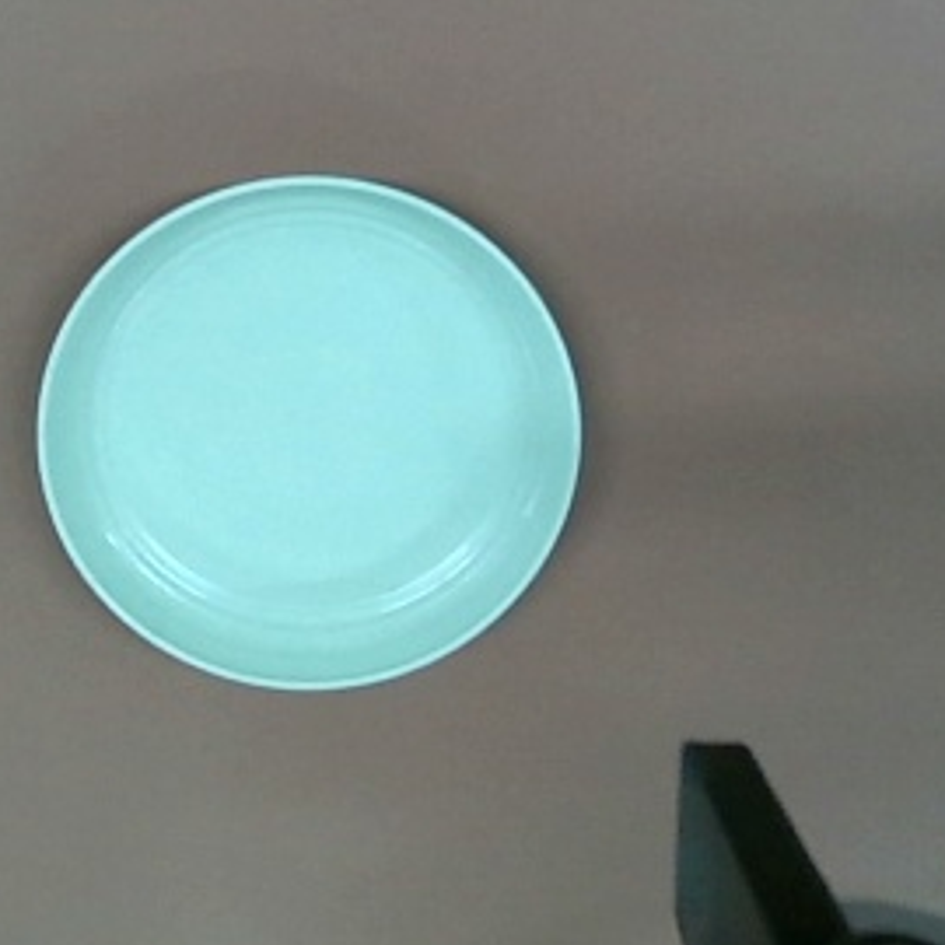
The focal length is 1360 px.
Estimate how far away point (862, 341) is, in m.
0.52
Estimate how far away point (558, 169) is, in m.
0.50
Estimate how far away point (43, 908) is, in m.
0.56
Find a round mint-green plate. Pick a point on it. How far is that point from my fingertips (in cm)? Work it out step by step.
Where the fingertips would meet: at (294, 771), depth ≈ 16.4 cm
Round mint-green plate: at (309, 393), depth ≈ 51.0 cm
Ahead = object depth - fingertip depth = 51.0 - 16.4 = 34.6 cm
Right of the fingertips ≈ -1.7 cm
Down from the fingertips ≈ -1.6 cm
Straight-line distance = √(ahead² + right² + down²) = √(34.6² + (-1.7)² + (-1.6)²) = 34.7 cm
